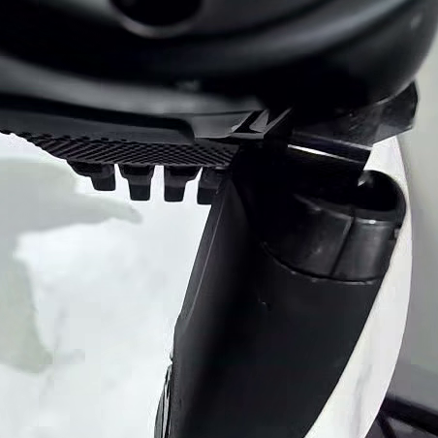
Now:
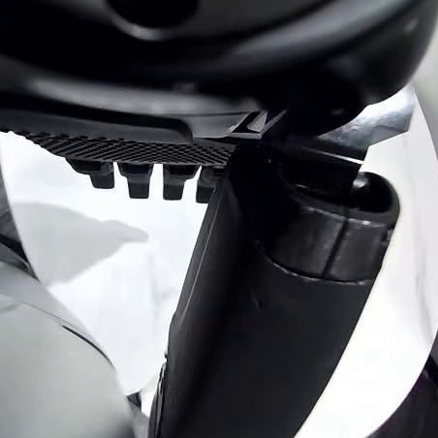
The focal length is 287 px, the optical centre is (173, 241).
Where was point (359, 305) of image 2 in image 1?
on the gripper
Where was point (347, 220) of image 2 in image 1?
on the gripper
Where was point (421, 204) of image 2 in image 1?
[383, 312]
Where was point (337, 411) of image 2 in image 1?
out of view
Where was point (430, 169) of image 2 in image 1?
[402, 277]
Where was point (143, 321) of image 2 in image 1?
[35, 402]
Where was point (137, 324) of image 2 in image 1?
[25, 404]
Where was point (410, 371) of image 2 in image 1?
out of view
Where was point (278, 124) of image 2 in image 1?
on the gripper
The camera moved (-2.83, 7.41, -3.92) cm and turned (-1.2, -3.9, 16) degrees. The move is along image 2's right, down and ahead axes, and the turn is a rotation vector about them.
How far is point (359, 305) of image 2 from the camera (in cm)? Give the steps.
In image 1: it moves with the camera, so can't triangulate
Depth ≈ 5.0 cm
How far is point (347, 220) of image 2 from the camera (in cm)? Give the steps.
In image 1: it moves with the camera, so can't triangulate
Depth ≈ 4.5 cm
